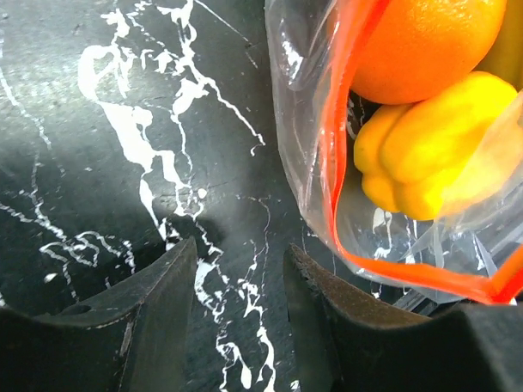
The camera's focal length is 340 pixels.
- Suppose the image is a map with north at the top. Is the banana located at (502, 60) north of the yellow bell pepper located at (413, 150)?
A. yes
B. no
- A
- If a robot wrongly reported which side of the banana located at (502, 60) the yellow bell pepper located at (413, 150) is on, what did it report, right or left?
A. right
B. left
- A
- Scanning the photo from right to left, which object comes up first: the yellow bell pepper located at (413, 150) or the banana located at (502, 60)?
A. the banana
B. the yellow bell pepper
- A
